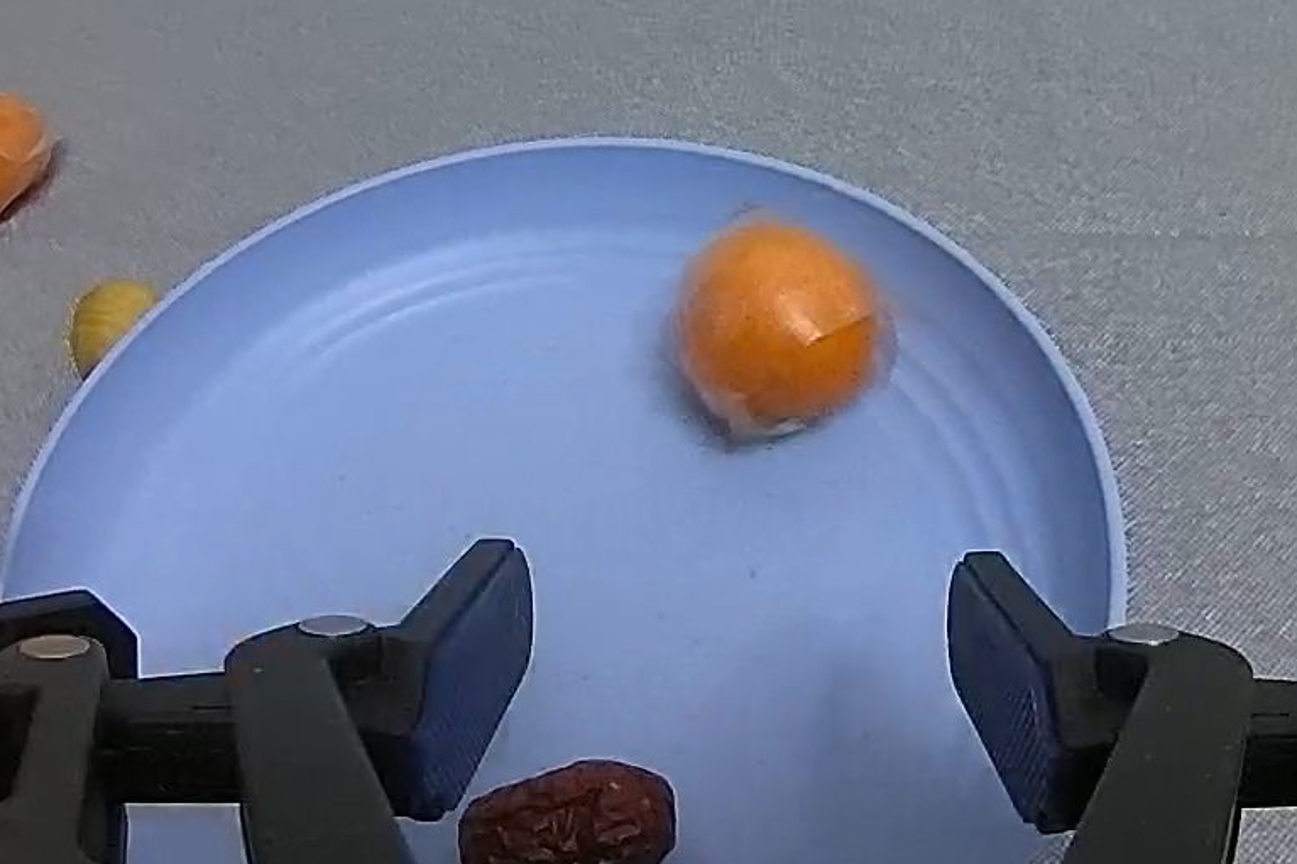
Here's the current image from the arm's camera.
If the red date and the wrapped orange at 782,332 swapped places, which one would move leftward in the picture, the red date or the wrapped orange at 782,332? Format: JSON
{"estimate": "the wrapped orange"}

Would pushing the wrapped orange at 782,332 away from the red date send it rightward in this image? Format: JSON
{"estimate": "yes"}

Would the yellow-green fruit at 107,323 have to move rightward in the picture to reach its centre? Format: JSON
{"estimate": "yes"}

Starting a slow downward pan at the top of the picture, which would a viewer see before the other: the yellow-green fruit at 107,323 or the red date? Format: JSON
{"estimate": "the yellow-green fruit"}

To focus on the yellow-green fruit at 107,323 instead of the red date, should a photographer set the lens nearer or farther? Format: JSON
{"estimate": "farther"}

If this photo were converted to a disparity image with closer points shown lighter, which would be darker, the red date or the yellow-green fruit at 107,323? Format: JSON
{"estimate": "the yellow-green fruit"}

